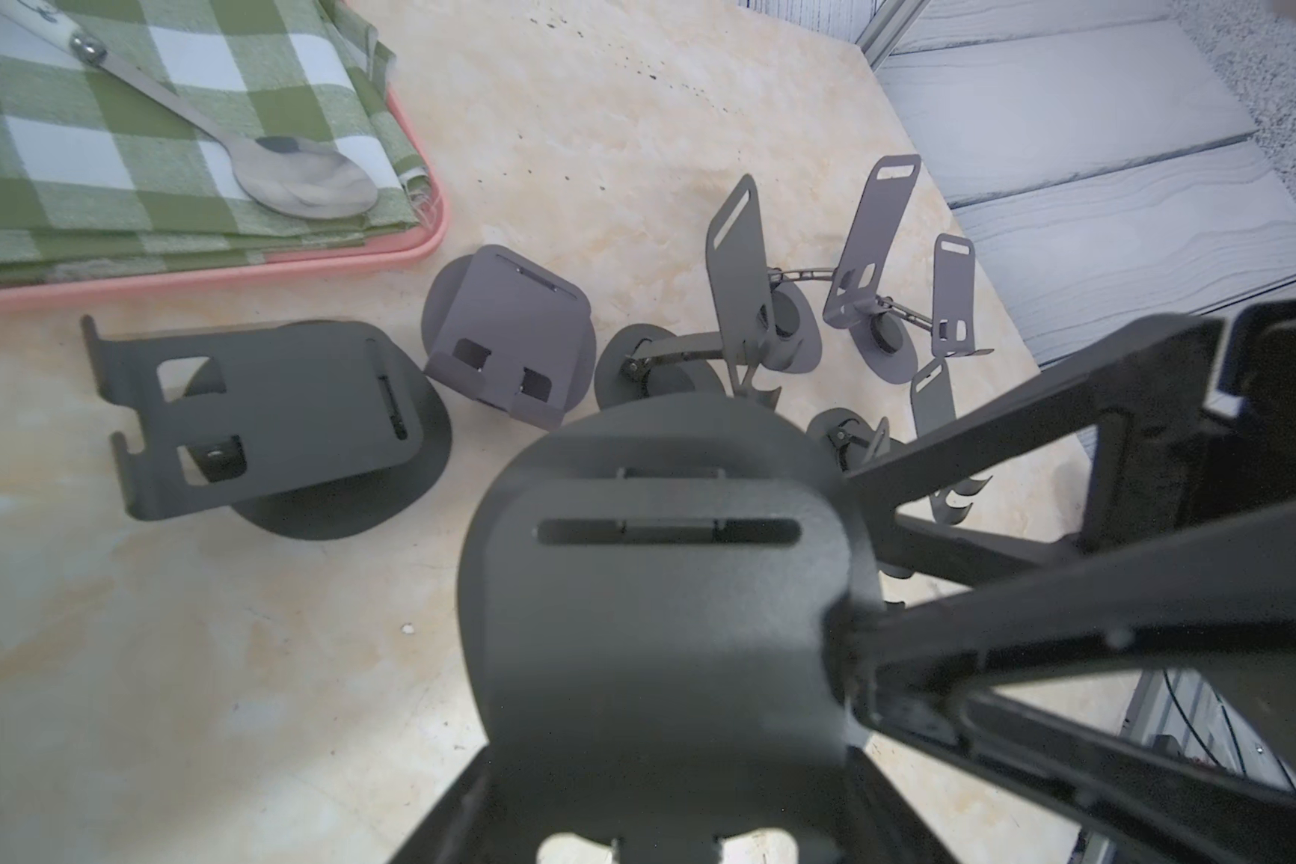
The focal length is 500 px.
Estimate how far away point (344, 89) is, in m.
0.228
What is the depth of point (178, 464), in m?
0.153
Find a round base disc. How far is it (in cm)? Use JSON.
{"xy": [336, 509], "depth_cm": 18.5}
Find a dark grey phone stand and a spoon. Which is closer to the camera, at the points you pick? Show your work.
Dark grey phone stand: at (306, 422), depth ≈ 17.4 cm
Spoon: at (297, 176), depth ≈ 20.1 cm
Depths: 17.4 < 20.1
Answer: dark grey phone stand
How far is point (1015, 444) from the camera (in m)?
0.100
